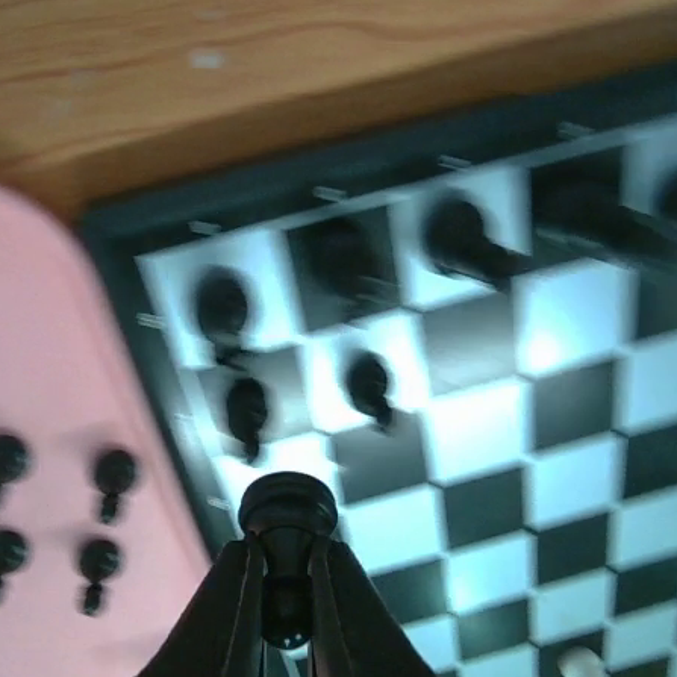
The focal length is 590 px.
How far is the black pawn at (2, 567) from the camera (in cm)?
18.8
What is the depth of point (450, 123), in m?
0.142
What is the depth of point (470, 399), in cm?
17.7
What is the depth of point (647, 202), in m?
0.157
